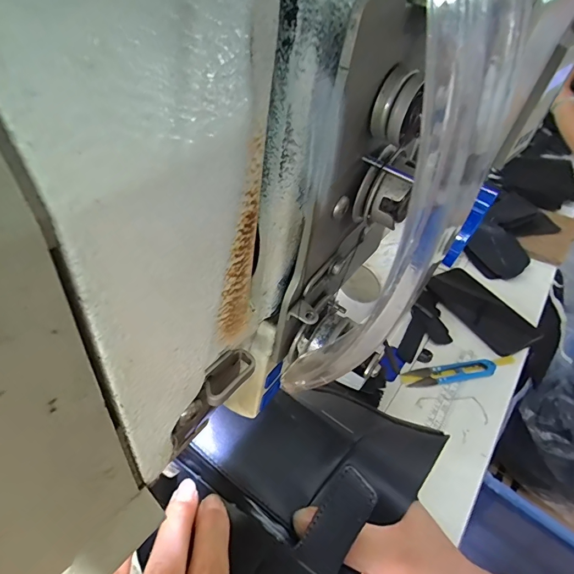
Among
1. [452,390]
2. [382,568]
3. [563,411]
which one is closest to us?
[382,568]

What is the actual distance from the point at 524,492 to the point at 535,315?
0.389 metres

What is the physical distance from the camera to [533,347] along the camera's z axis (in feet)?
1.762

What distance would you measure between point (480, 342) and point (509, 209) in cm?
29.1

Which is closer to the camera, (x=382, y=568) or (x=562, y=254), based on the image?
(x=382, y=568)

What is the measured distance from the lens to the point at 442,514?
1.279 ft

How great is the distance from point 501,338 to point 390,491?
380mm

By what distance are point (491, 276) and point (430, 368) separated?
21.7 cm

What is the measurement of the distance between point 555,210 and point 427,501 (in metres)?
0.628

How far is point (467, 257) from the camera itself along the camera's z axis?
0.665 meters

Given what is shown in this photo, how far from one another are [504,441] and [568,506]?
13.3cm

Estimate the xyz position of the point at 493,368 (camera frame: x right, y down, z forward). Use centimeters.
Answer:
(25.6, 10.1, 50.9)

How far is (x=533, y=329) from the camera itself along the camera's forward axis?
1.820 feet

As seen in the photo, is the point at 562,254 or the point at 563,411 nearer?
the point at 562,254

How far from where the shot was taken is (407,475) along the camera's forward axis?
271 mm

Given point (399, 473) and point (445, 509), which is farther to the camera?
point (445, 509)

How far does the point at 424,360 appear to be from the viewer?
52.9 cm

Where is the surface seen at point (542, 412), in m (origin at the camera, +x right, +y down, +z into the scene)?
(0.454, 0.223, 0.728)

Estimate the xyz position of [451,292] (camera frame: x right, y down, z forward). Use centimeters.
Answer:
(24.8, 0.9, 61.9)

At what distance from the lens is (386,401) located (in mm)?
476

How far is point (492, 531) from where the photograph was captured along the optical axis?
2.026 feet

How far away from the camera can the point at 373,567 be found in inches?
8.36

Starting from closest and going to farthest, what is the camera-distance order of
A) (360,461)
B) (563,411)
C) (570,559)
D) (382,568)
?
(382,568), (360,461), (570,559), (563,411)
